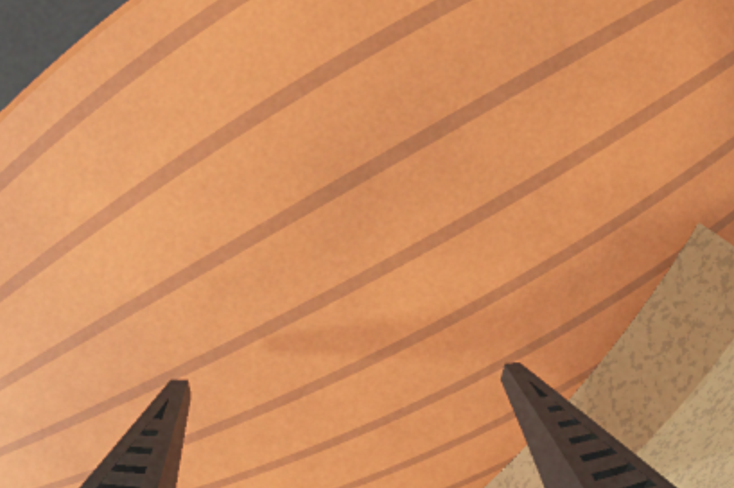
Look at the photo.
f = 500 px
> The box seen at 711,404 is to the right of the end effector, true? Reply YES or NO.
YES
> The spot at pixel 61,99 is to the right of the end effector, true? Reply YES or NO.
NO
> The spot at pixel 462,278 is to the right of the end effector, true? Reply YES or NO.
YES
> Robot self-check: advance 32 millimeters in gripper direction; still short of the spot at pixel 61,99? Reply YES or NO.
NO
